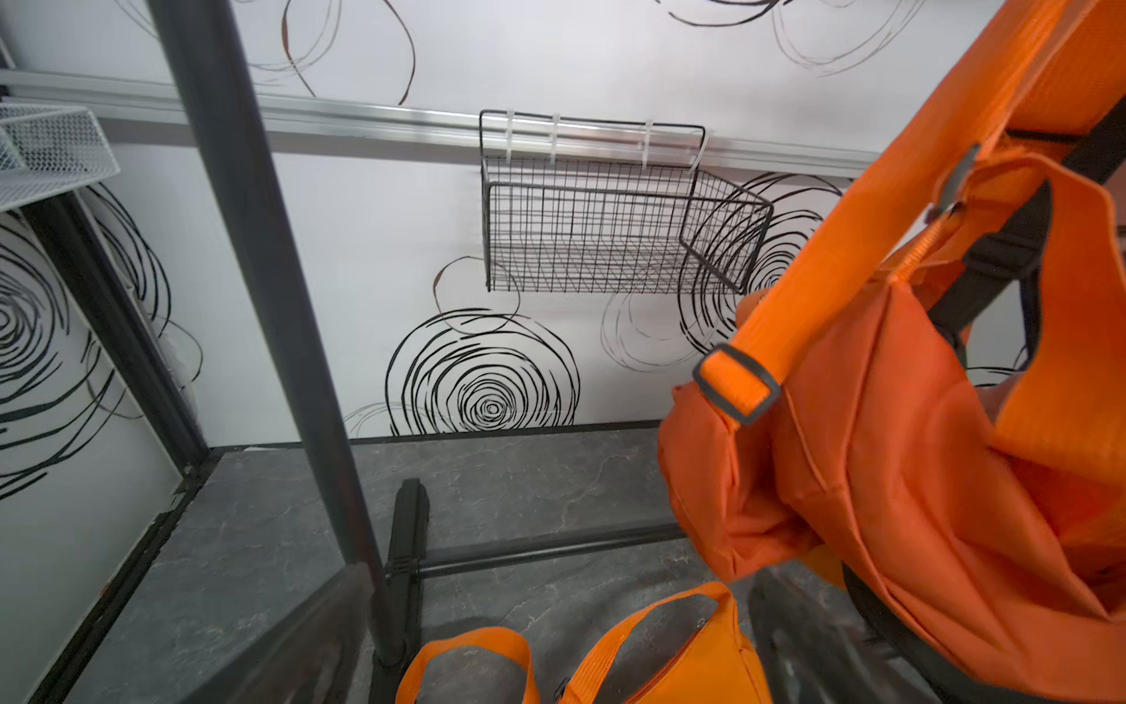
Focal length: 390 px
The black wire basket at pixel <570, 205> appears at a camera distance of 0.501 m.
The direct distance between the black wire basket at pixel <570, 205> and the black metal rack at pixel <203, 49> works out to 0.407 m.
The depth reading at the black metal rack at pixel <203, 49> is 0.126 m.
